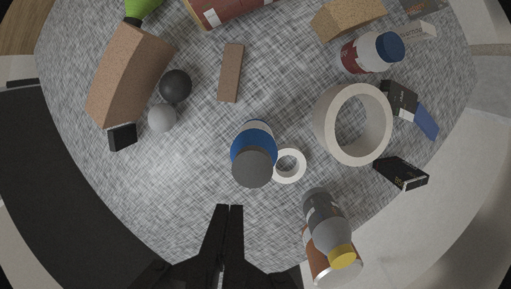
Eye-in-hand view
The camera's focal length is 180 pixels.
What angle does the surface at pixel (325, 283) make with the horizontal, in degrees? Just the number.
0
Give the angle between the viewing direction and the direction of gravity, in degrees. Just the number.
16
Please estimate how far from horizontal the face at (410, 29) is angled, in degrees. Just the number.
90
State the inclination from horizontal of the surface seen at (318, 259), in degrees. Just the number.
90
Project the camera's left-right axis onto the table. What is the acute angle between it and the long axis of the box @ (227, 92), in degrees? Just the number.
81
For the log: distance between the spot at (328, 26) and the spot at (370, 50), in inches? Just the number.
2.3
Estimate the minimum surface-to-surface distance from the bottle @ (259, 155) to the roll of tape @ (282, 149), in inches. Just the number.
0.3
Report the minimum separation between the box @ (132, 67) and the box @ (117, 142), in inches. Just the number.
0.4
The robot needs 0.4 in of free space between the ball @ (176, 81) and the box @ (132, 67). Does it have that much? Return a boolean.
true
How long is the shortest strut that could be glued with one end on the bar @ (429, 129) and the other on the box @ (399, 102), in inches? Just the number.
0.5
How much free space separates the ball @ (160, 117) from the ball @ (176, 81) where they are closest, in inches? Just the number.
0.2
